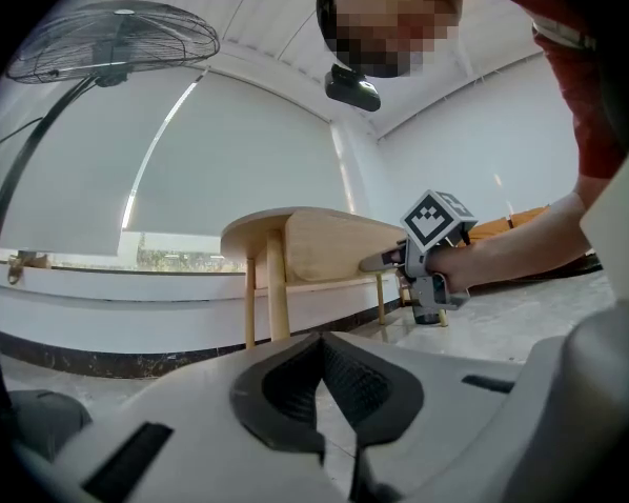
Estimate the camera's range to pixel (368, 167). 1793 millimetres.
Range to pixel (360, 320)? 1178 millimetres.
Can you tell how far pixel (217, 323) is from the camera? 724 millimetres.
How far does pixel (453, 181) lie from the point of view of this shot? 1787 millimetres.
From the camera, how far is pixel (446, 279)? 185 millimetres.
